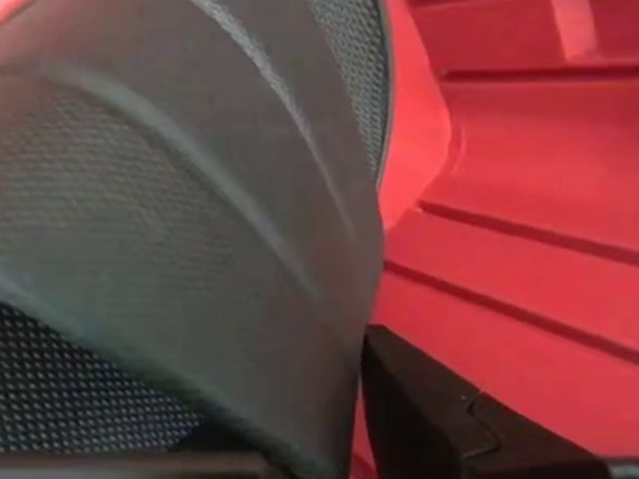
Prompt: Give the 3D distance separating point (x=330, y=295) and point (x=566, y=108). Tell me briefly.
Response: The real-world distance between point (x=330, y=295) and point (x=566, y=108) is approximately 13 cm.

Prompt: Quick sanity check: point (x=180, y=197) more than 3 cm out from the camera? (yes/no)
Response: Yes.

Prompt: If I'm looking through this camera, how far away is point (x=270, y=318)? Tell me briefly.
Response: In camera coordinates, point (x=270, y=318) has a depth of 8 cm.

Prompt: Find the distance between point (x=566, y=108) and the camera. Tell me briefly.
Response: The camera is separated from point (x=566, y=108) by 18 cm.

